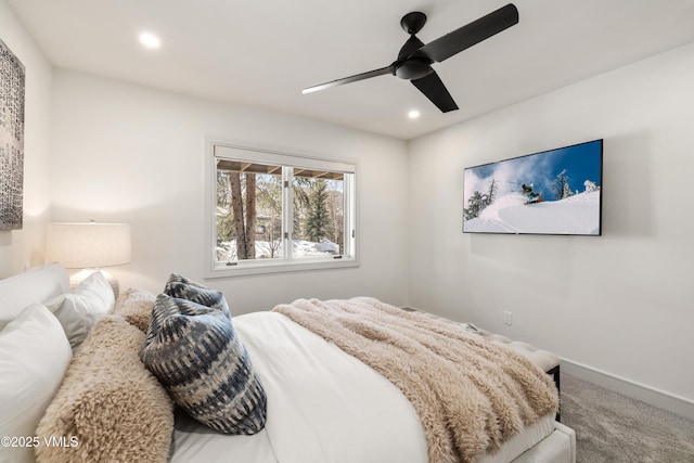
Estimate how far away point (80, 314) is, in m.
1.160
